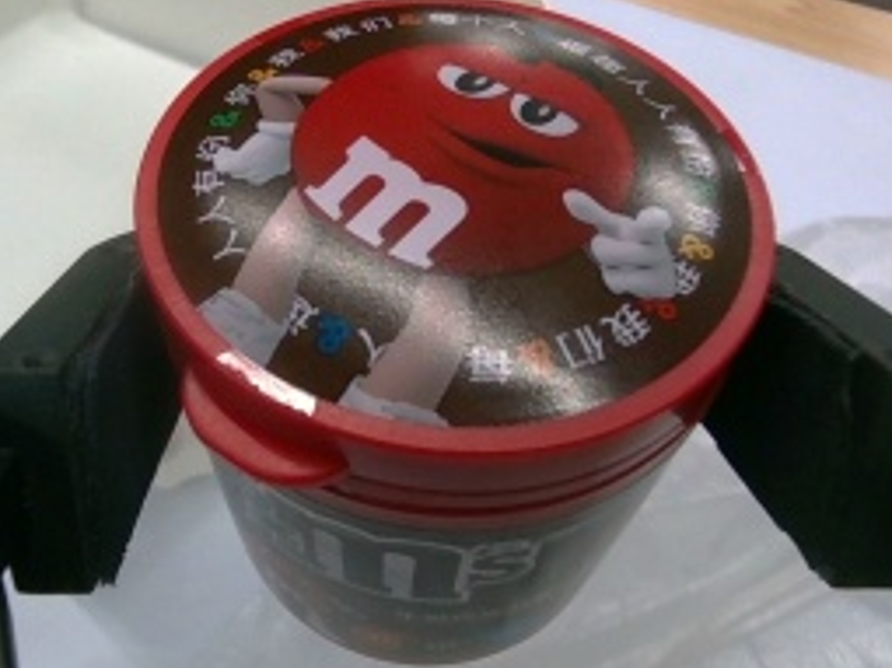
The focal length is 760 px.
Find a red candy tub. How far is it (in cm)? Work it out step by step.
Position in the image: (456, 218)
Edge pixels: (165, 116), (658, 467)
Apparent span = sqrt((658 - 165)^2 + (467 - 116)^2) = 605 px
Physical span ≈ 6.5 cm
Distance = focal length * physical span / apparent span = 760 * 6.5 / 605 = 8.2 cm
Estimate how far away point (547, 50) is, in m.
0.096
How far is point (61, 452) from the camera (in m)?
0.070
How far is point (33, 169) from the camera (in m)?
0.337
